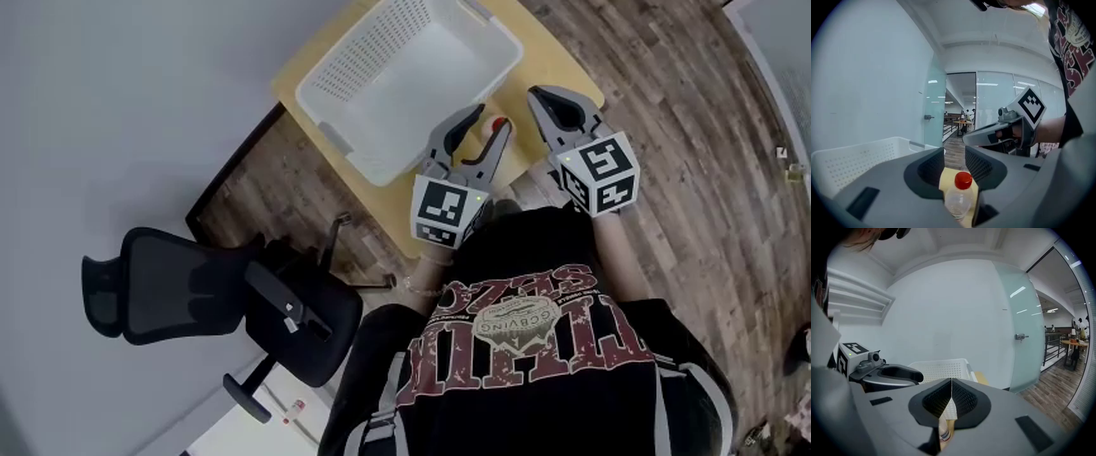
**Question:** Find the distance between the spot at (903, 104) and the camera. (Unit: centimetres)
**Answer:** about 76cm

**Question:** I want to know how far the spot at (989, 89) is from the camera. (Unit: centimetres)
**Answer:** about 167cm

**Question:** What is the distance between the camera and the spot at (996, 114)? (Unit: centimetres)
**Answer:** about 163cm

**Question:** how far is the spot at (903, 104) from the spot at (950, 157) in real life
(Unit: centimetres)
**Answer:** about 161cm

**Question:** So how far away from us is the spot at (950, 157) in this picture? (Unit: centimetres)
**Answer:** about 162cm

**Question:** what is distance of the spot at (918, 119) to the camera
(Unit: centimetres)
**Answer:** about 106cm

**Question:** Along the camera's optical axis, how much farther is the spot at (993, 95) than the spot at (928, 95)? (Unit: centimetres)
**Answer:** about 46cm

